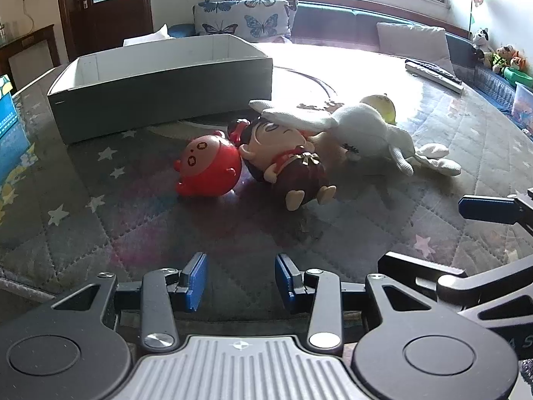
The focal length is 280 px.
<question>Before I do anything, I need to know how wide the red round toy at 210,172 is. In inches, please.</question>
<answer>approx. 2 in</answer>
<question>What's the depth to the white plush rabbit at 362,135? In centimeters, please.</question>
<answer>approx. 24 cm</answer>
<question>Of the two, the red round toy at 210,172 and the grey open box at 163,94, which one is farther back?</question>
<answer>the grey open box</answer>
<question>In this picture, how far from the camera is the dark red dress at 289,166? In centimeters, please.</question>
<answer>approx. 20 cm</answer>
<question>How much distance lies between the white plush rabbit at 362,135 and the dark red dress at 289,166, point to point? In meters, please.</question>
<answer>approx. 0.10 m</answer>
